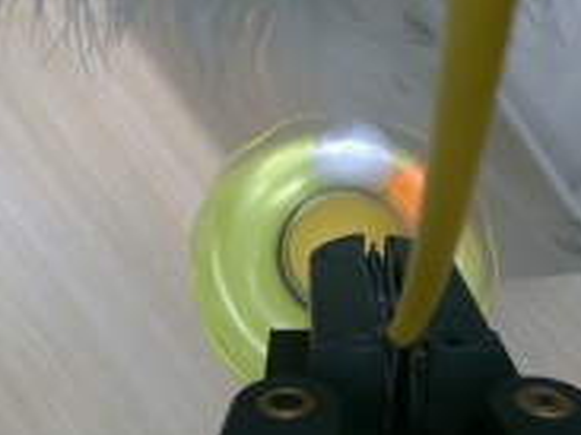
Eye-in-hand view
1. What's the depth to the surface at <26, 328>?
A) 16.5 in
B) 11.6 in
A) 16.5 in
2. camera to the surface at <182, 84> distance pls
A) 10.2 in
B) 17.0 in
B) 17.0 in
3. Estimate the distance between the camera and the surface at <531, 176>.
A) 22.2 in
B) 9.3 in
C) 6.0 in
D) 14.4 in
B) 9.3 in
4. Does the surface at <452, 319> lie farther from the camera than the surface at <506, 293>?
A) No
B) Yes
A) No
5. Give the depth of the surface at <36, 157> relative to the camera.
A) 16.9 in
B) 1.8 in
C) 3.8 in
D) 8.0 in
A) 16.9 in
